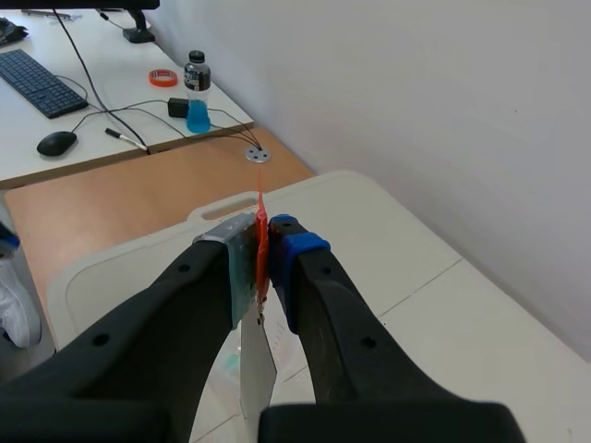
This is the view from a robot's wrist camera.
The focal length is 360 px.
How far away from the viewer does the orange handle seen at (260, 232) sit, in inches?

about 4.8 in

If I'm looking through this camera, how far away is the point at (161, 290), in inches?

about 3.1 in

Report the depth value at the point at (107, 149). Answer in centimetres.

about 95.3 cm

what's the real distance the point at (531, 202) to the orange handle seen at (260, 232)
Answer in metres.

about 0.632 m

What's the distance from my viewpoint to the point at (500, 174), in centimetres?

about 63.1 cm

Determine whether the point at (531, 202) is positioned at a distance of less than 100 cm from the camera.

yep

